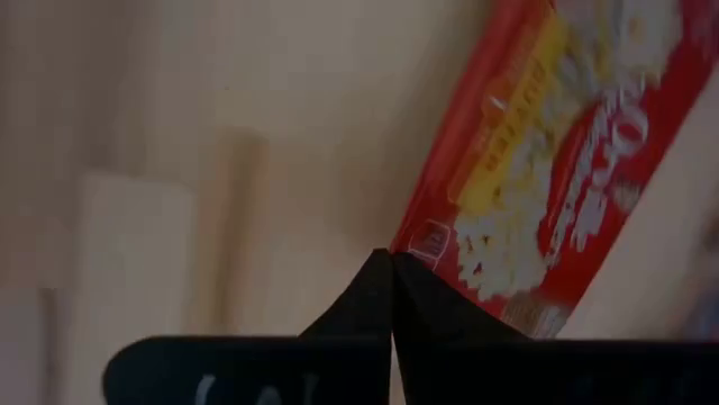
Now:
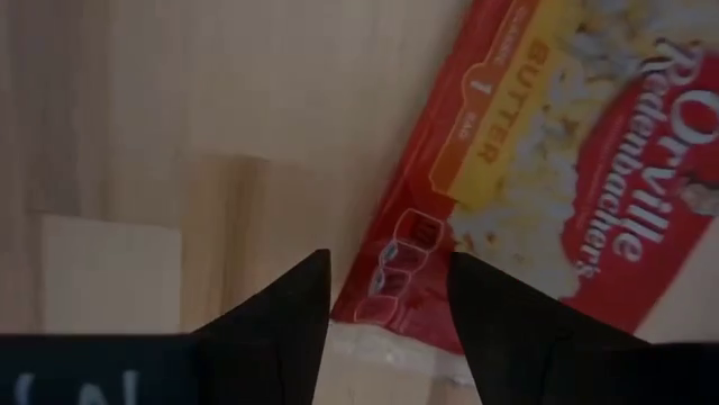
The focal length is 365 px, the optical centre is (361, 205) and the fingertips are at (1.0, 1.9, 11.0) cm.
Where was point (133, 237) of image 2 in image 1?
[154, 199]
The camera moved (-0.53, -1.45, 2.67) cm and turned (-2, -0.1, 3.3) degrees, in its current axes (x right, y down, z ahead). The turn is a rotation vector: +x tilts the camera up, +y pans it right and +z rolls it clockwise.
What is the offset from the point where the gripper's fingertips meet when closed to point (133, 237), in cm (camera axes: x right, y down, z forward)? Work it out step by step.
Same point in image 1: (154, 199)
Lens distortion: small
With the camera's turn undone = (154, 199) rotated by (2, 0.1, -3.3) degrees = (154, 198)
Shift in y = 198 - 237 = -39 px
Pixels from centre = 198 - 205 = -7 px
Depth = (focal length · move down - pixels from centre · move ahead) / shift = (365 · (-1.45) - (-7) · 2.67) / (-39) = (-529.25 - (-18.69)) / (-39) = -510.56 / (-39) = 13.1 cm
Right of the camera = (x - centre x) · depth / focal length = (133 - 361) · 13.1 / 365 = -8.2 cm
Down from the camera = (y - centre y) · depth / focal length = (237 - 205) · 13.1 / 365 = 1.1 cm
From the fingertips = (right, down, depth) - fingertips = (-8.2, 1.1, 13.1) - (1.0, 1.9, 11.0) = (-9.2, -0.8, 2.1) cm
Would the fingertips close on that exact spot? no
